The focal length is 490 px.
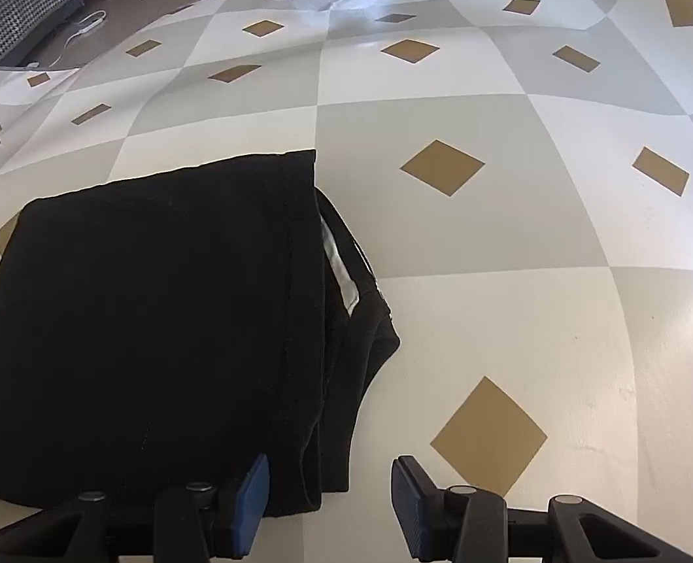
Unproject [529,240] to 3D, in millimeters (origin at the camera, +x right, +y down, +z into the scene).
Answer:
(108, -26, 277)

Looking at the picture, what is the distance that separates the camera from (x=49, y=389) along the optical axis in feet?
0.720

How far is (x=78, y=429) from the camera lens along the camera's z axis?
0.678ft

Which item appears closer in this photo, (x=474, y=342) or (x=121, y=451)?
(x=121, y=451)

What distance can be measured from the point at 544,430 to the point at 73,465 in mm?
231

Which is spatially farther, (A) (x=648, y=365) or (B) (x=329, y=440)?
(A) (x=648, y=365)

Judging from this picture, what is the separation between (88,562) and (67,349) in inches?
8.11

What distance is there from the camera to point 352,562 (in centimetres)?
19.2

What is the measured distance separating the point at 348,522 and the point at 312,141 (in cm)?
26.9

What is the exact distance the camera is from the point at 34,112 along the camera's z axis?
526mm

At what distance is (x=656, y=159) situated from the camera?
0.323 metres

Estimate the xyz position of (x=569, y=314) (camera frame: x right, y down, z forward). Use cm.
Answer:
(12.1, 1.5, 24.5)

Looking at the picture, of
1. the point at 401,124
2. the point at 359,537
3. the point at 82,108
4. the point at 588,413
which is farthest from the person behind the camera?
the point at 82,108

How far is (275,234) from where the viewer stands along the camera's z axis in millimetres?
260

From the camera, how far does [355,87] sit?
40.5cm

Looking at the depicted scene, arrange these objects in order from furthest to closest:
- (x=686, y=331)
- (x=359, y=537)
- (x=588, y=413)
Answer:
(x=686, y=331) > (x=588, y=413) > (x=359, y=537)

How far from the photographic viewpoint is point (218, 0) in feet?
2.334

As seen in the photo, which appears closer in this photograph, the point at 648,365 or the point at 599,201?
the point at 648,365

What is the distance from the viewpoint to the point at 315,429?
19.6cm

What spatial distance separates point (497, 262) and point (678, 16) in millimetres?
384

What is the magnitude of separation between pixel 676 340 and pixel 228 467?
0.254m

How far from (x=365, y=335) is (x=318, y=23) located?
0.549 meters

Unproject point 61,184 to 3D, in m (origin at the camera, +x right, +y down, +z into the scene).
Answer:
(-0.251, -0.095, 0.377)
